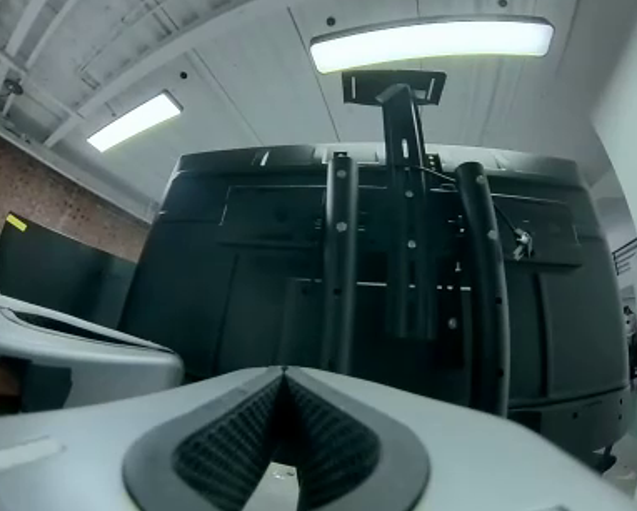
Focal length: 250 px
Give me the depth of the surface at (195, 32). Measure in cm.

100.4 cm.

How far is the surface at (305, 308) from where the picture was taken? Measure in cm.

The depth is 42.1 cm.

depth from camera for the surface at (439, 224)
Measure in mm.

Somewhere near 384 mm.

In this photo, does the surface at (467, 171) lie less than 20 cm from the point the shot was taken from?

no

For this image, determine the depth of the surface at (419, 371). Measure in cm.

It's 35.3 cm away.

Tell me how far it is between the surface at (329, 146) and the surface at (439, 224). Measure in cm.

I'd say 36.1 cm.

